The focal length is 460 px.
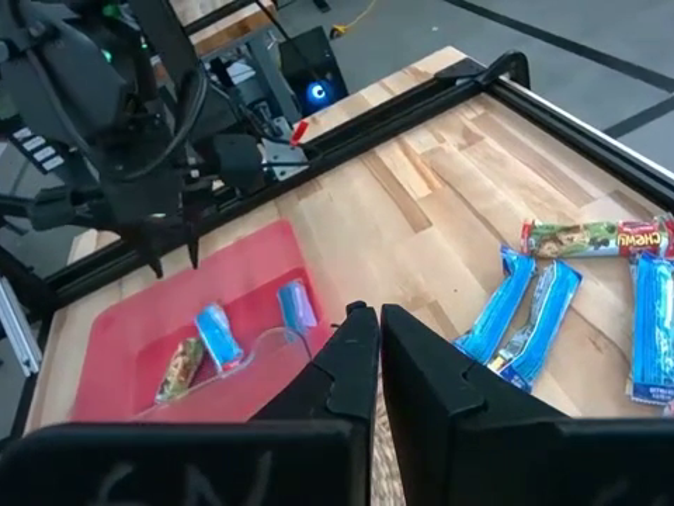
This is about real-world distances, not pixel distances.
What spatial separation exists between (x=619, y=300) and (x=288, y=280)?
336 millimetres

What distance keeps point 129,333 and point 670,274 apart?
549mm

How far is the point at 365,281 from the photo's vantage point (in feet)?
1.641

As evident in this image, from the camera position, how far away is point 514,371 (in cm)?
35.2

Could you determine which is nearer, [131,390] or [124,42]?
[124,42]

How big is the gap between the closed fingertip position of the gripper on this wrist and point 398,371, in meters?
0.024

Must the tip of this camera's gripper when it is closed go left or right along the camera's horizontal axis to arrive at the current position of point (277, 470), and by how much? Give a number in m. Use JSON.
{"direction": "left", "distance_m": 0.016}

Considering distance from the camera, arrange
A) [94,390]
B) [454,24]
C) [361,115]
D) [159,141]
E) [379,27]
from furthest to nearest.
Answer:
[379,27]
[454,24]
[361,115]
[94,390]
[159,141]

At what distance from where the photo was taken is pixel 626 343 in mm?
355

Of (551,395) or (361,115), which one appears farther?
(361,115)

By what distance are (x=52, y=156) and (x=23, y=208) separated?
4.145ft

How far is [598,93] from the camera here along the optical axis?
187.5cm

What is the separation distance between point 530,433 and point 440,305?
0.411m

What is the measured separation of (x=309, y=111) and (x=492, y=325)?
1781 mm

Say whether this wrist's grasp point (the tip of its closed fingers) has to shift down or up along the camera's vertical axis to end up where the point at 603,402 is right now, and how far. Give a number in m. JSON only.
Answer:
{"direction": "down", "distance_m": 0.093}

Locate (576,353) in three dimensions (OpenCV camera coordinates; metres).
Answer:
(0.193, 0.081, 0.365)

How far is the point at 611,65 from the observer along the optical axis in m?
1.969

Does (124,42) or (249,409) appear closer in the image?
(124,42)

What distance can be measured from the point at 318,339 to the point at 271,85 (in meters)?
1.577

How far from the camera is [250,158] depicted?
1.307ft

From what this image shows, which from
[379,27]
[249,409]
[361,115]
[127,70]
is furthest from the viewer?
[379,27]

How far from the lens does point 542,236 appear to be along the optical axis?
1.406 ft

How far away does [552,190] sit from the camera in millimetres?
490

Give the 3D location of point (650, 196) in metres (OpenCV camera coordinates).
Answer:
(0.303, -0.055, 0.433)

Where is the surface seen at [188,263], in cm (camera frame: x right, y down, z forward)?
(-20.7, 1.4, 64.2)

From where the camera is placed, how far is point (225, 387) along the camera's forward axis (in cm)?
38.2

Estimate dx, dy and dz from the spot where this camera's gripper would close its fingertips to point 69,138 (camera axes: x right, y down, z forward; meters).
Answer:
(-0.179, -0.089, 0.176)
